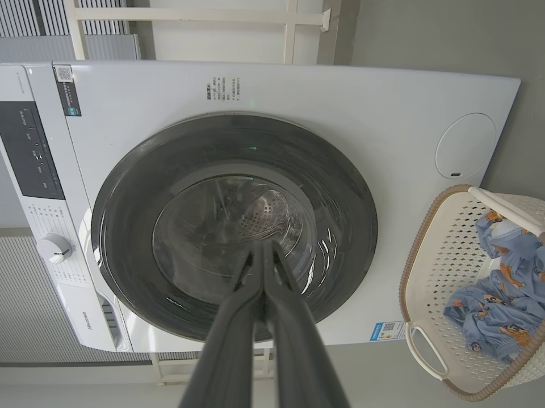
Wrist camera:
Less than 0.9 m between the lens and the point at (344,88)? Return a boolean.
true

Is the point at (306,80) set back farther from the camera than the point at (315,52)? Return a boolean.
false

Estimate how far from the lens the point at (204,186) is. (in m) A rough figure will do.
0.44 m

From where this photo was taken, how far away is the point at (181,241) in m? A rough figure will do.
0.50 m

